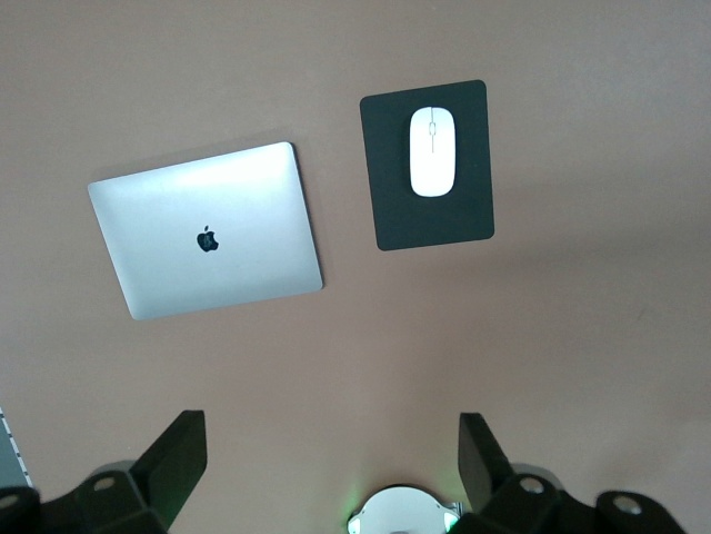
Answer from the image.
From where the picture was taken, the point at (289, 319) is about 65.5 centimetres away.
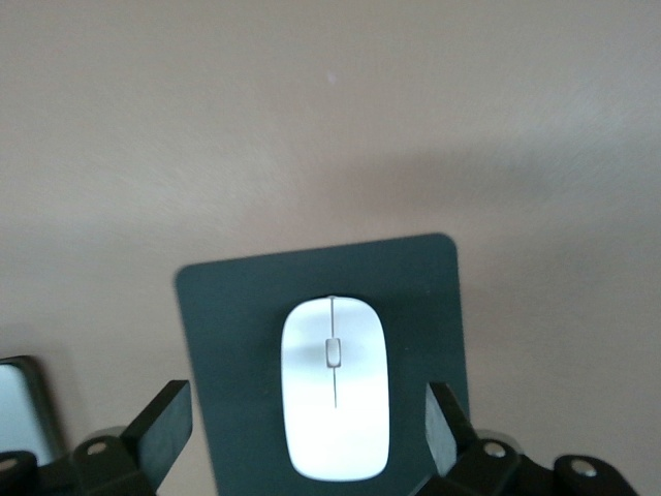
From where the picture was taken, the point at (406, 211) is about 22.4 centimetres away.
